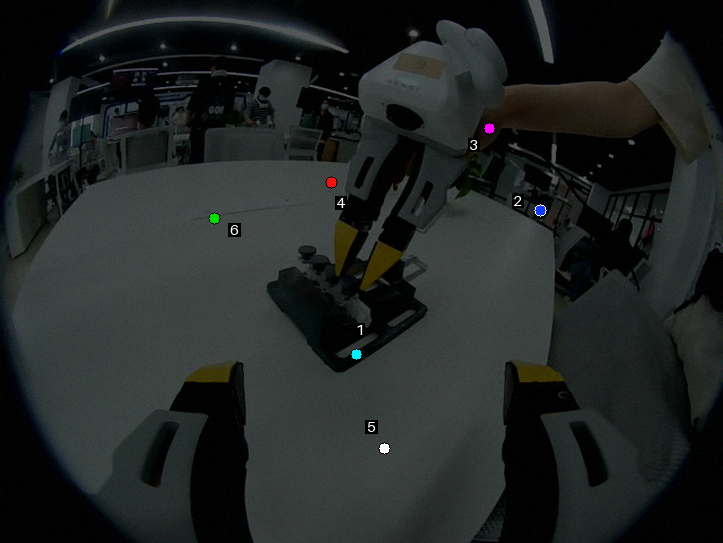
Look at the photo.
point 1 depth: 20.9 centimetres
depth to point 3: 15.8 centimetres
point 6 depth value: 38.1 centimetres
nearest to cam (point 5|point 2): Point 5
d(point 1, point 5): 9.2 centimetres
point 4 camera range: 80.6 centimetres
